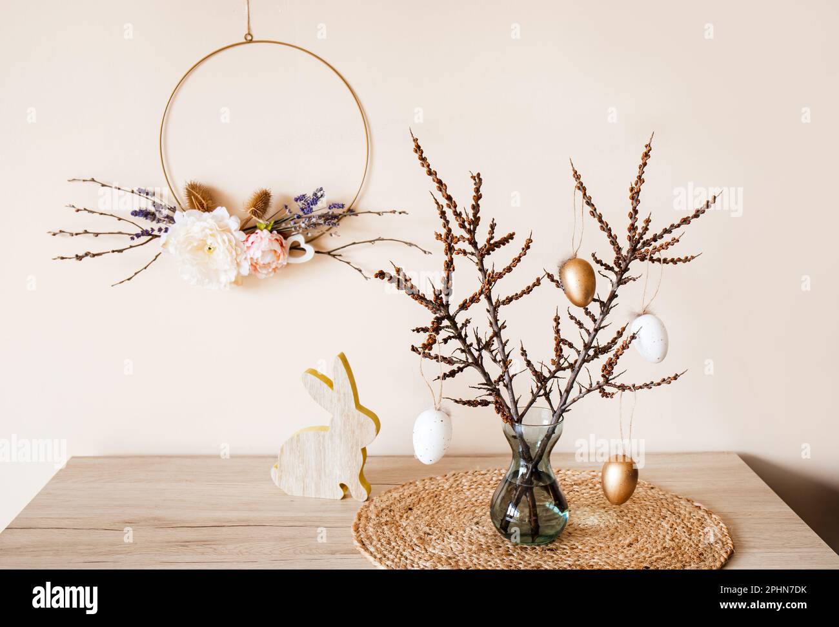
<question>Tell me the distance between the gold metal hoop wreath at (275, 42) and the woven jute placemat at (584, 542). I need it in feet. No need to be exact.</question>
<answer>2 ft.</answer>
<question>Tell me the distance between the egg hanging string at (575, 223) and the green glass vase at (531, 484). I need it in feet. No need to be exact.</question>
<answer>1 ft.</answer>
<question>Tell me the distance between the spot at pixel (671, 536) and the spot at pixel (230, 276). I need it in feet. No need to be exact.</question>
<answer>2 ft.</answer>
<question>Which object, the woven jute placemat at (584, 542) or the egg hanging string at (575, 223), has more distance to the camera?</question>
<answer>The egg hanging string.</answer>
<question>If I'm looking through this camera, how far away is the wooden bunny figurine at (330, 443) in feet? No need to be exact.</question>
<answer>4 ft.</answer>
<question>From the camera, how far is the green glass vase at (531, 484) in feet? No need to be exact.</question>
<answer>4 ft.</answer>
